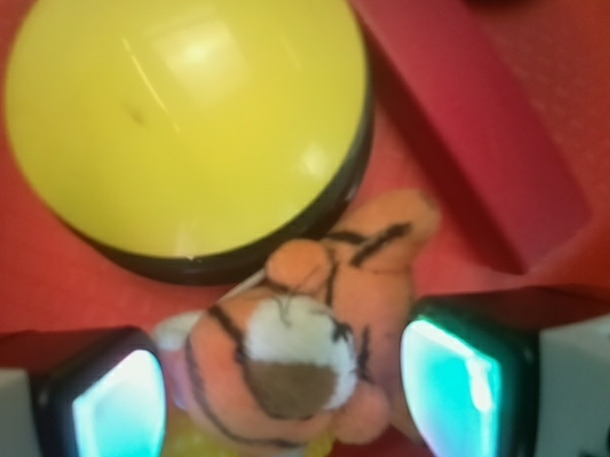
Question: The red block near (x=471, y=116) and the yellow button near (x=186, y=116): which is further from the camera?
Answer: I'd go with the red block.

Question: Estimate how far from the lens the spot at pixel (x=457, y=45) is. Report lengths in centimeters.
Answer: Estimated at 8.3 cm.

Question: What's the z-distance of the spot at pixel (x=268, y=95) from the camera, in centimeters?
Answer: 5.9 cm.

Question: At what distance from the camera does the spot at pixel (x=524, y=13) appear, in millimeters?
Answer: It's 102 mm away.

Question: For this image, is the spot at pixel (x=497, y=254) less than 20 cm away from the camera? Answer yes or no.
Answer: Yes.

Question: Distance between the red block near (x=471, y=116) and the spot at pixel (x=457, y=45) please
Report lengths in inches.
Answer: That's roughly 0.8 in.

